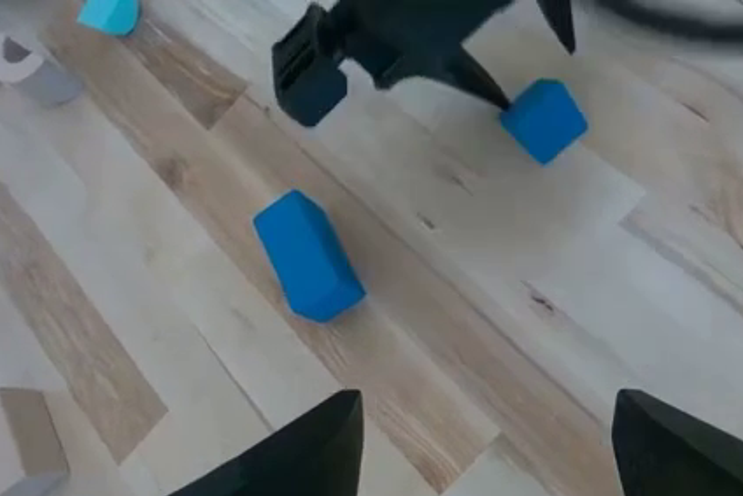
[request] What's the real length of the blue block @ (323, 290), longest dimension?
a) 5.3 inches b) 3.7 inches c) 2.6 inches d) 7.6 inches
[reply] c
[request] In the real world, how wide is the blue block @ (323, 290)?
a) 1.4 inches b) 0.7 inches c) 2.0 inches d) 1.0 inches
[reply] a
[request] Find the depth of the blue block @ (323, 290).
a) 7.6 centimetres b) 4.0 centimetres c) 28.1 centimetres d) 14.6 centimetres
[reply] c
